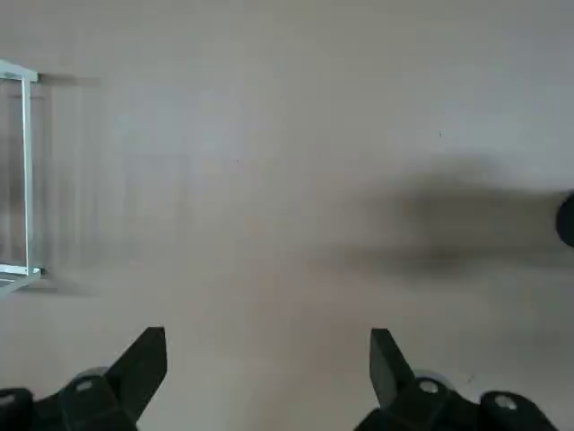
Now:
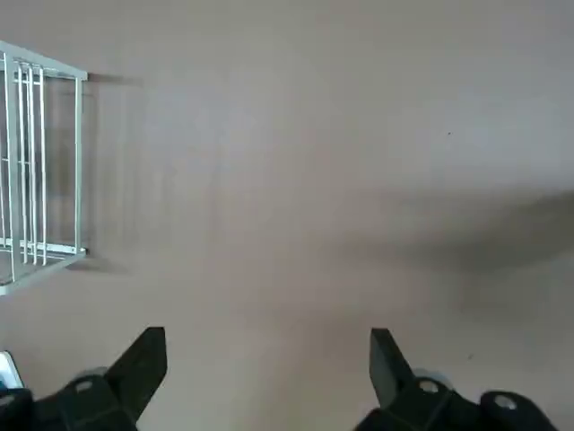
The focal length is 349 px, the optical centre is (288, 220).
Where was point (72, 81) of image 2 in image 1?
[19, 82]
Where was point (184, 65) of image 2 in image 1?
[144, 62]
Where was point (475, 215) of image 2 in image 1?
[470, 221]
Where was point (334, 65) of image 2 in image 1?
[310, 59]
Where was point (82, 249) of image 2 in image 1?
[36, 269]
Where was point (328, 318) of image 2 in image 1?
[312, 338]
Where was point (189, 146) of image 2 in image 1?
[153, 152]
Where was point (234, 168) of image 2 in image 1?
[203, 175]
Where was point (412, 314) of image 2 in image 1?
[404, 331]
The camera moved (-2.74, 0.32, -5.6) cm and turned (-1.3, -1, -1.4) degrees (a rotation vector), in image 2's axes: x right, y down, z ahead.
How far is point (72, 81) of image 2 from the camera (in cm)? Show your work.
In image 1: (19, 82)
Lens distortion: small
With the camera's turn undone = (19, 82) rotated by (1.3, 1, 1.4) degrees = (30, 68)
Parallax in x = 30 - 72 = -42 px
Pixels from centre = 30 - 288 = -258 px
Depth = (focal length · move right - pixels from centre · move ahead) / parallax = (349 · (-2.74) - (-258) · (-5.6)) / (-42) = (-956.26 - 1444.8) / (-42) = -2401.06 / (-42) = 57.2 cm
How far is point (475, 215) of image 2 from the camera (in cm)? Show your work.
In image 1: (470, 221)
Lens distortion: small
With the camera's turn undone = (470, 221) rotated by (1.3, 1, 1.4) degrees = (478, 218)
Parallax in x = 478 - 475 = 3 px, too small to triangulate
Depth ≈ 57.3 cm
